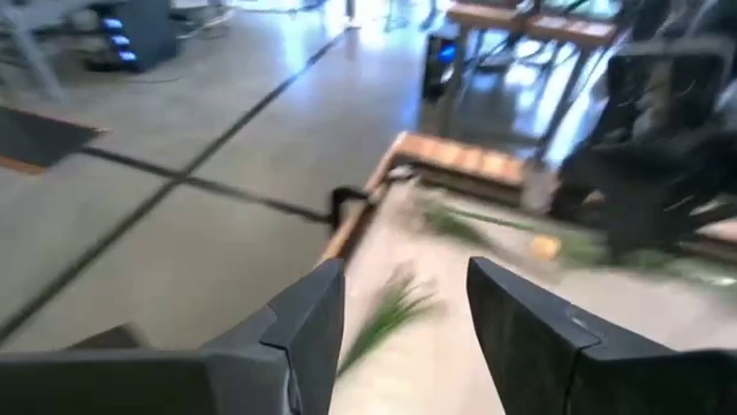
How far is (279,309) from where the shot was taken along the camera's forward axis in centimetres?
7.3

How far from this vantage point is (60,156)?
2.26 metres

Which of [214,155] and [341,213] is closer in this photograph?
[341,213]

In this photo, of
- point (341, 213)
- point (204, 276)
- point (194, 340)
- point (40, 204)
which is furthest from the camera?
point (40, 204)

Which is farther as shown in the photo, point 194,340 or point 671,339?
point 194,340

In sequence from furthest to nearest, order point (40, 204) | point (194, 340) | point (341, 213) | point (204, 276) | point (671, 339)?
point (40, 204), point (204, 276), point (194, 340), point (341, 213), point (671, 339)

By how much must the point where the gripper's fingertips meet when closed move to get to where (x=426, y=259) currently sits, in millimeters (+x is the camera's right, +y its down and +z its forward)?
(90, 69, 578)

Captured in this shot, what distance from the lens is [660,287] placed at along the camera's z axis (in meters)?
0.64

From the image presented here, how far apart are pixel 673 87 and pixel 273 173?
2.14 m

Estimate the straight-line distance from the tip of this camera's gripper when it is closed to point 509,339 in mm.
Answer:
36

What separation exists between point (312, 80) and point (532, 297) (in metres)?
3.30

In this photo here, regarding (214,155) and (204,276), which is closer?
(204,276)

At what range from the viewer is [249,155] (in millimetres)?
2349

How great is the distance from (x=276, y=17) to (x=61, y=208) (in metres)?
3.21

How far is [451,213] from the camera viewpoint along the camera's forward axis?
74.6 cm

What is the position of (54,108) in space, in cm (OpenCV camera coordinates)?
(-226.6, -73.5, 263.2)

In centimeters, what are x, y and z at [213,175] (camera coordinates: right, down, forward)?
(-93.3, -21.2, 219.1)

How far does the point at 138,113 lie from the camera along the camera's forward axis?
8.692 ft

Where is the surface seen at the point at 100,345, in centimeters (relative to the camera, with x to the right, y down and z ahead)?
(-60.9, 29.9, 82.7)

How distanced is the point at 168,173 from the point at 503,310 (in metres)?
2.44

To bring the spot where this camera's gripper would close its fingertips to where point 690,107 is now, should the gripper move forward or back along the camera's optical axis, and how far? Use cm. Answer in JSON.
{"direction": "forward", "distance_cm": 12.7}

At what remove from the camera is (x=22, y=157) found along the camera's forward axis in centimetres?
223.2

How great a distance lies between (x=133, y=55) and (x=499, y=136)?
9.653ft

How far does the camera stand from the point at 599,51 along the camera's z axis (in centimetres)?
168.9

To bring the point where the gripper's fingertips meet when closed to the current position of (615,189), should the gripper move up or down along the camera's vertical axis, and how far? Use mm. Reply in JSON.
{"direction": "up", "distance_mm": 34}

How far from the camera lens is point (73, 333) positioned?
1.45 meters

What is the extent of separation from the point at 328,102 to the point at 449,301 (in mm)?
2514
